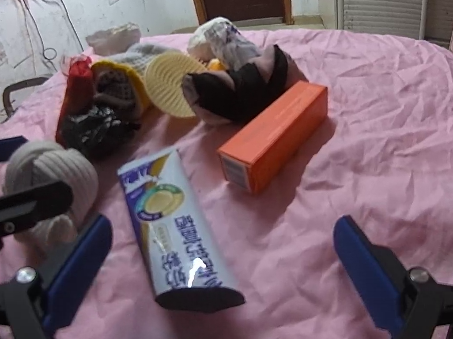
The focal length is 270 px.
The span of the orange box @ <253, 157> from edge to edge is 3.1 cm.
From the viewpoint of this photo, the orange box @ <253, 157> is 13.4 cm away.
